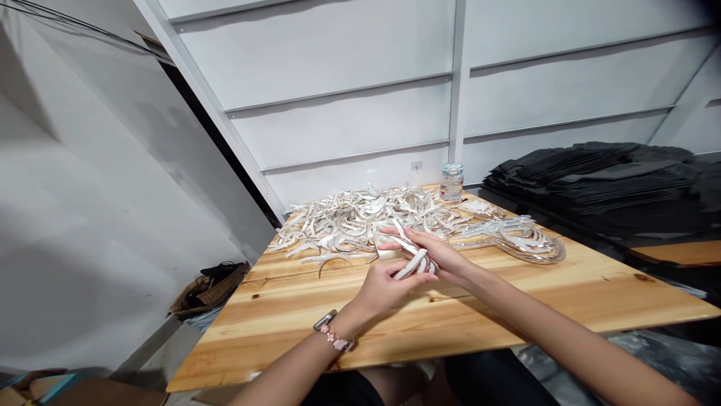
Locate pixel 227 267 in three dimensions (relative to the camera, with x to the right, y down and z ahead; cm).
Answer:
(-94.2, 60.3, 124.8)

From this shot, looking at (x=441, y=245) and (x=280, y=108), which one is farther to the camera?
(x=280, y=108)

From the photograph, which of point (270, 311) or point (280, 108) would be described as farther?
point (280, 108)

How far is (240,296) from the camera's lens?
0.40 meters

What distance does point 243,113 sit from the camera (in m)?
0.68

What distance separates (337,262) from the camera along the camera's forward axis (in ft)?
1.47

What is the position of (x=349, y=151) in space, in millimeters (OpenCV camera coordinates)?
(-53, -300, 765)

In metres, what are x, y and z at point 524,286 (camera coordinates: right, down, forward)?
(0.287, 0.195, 0.315)

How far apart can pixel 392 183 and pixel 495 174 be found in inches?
17.28

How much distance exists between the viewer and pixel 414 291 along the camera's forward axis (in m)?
0.34

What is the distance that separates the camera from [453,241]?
1.513ft

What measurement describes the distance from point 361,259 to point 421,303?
0.18 meters

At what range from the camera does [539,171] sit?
57.5 cm

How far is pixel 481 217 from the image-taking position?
0.54 metres

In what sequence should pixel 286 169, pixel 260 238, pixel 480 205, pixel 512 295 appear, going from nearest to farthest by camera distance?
1. pixel 512 295
2. pixel 480 205
3. pixel 286 169
4. pixel 260 238

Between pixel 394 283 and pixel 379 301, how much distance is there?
37mm

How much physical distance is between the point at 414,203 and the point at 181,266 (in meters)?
1.65

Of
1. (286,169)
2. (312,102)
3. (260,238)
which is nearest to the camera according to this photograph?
(312,102)

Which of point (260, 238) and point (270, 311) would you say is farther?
point (260, 238)

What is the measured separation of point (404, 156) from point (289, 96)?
1.790 feet

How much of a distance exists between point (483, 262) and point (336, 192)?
66.7cm

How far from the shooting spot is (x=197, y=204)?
1.05 metres

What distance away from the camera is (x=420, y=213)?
57.9 centimetres
